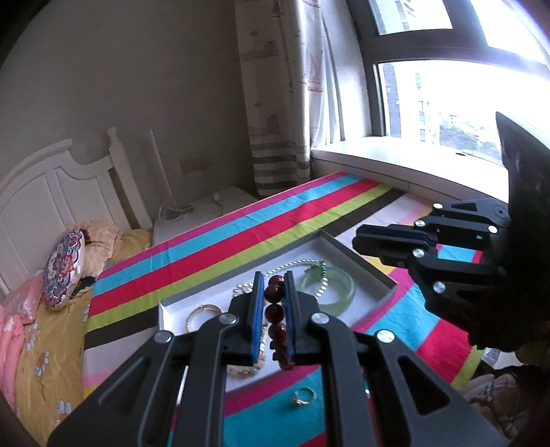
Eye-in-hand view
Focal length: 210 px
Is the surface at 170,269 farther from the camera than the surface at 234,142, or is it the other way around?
the surface at 234,142
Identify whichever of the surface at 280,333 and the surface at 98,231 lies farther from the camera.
the surface at 98,231
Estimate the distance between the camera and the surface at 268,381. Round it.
around 18 cm
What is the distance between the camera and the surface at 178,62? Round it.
around 78 cm
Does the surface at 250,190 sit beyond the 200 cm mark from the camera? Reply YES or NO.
NO
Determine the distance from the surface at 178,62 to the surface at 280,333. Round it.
around 124 cm
